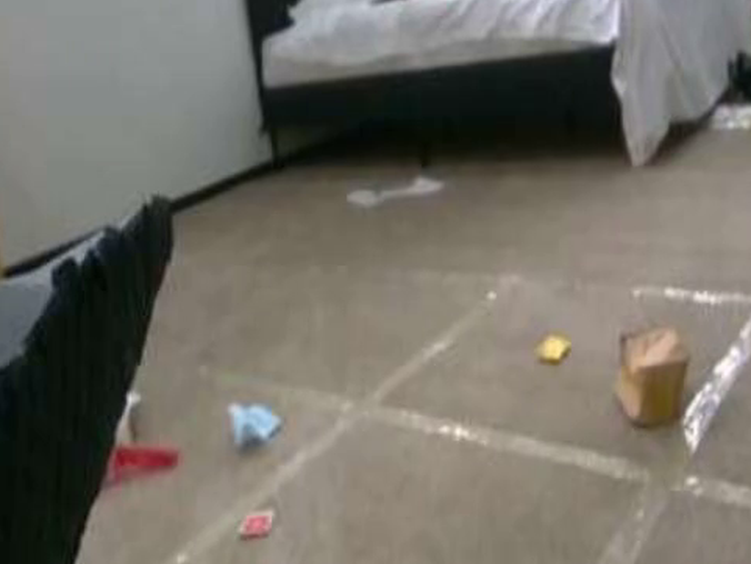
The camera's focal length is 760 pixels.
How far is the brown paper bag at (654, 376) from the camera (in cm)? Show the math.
True span: about 10.1 cm
Opposite edges: (620, 372), (684, 380)
Span in pixels = sqrt((684 - 620)^2 + (380 - 372)^2) = 64 px
Depth = focal length * true span / span in pixels = 760 * 10.1 / 64 = 119.9 cm
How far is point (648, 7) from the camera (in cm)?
268.0
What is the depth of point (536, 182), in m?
2.745
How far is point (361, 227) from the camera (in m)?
2.645
